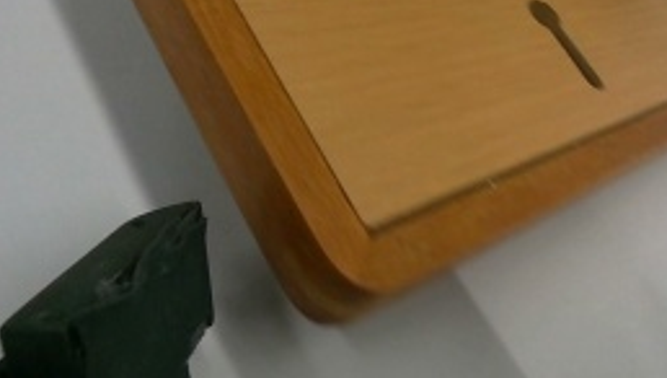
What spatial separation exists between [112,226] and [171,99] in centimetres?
3.3

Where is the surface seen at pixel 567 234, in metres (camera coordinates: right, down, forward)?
(0.063, 0.012, 0.145)

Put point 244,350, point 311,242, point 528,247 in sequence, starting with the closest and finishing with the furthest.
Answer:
point 311,242 → point 244,350 → point 528,247

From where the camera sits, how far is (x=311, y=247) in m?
0.088

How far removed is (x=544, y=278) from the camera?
137 mm

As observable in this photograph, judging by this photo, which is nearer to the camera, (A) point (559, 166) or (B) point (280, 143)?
(B) point (280, 143)

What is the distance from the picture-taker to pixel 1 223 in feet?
0.373

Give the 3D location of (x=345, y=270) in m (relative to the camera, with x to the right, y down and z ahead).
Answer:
(0.002, 0.013, 0.087)

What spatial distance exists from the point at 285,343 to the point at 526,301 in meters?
0.059

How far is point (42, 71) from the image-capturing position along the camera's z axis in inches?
5.11

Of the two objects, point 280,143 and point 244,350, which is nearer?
point 280,143

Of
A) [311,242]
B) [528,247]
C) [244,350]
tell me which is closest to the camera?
[311,242]

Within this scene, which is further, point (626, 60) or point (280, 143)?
point (626, 60)

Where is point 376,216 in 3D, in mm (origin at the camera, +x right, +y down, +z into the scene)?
(7, 5, 94)

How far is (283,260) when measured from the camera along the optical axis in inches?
3.66

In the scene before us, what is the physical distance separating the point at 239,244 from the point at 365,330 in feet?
0.107

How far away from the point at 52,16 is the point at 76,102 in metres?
0.023

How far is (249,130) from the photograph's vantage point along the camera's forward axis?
9.3 cm

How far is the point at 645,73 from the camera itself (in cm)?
14.4

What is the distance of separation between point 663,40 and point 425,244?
0.115 m

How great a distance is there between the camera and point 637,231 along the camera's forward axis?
150mm

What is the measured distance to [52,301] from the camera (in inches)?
2.58
